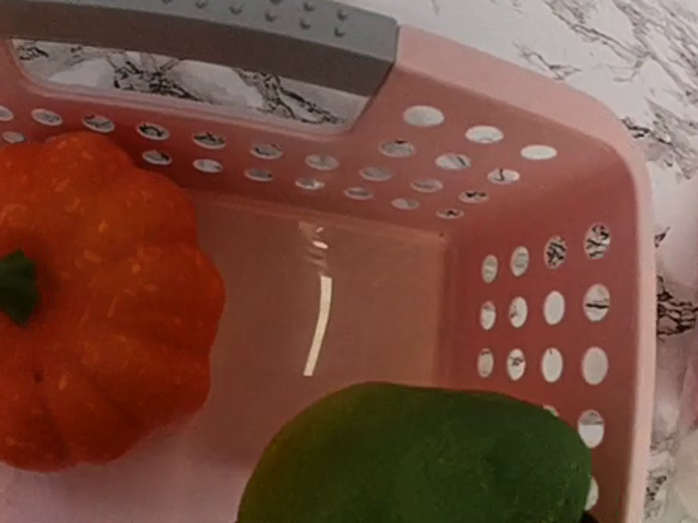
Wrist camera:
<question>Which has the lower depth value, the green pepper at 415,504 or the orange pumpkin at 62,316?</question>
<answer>The green pepper.</answer>
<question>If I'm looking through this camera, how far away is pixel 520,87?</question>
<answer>About 9.6 centimeters.</answer>
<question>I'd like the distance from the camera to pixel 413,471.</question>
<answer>About 7.2 centimeters.</answer>
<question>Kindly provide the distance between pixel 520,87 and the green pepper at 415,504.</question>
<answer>About 8.1 centimeters.</answer>
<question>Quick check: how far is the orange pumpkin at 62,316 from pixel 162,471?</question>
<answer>About 6.7 centimeters.</answer>
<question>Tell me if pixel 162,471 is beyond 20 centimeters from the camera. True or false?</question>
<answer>False.</answer>
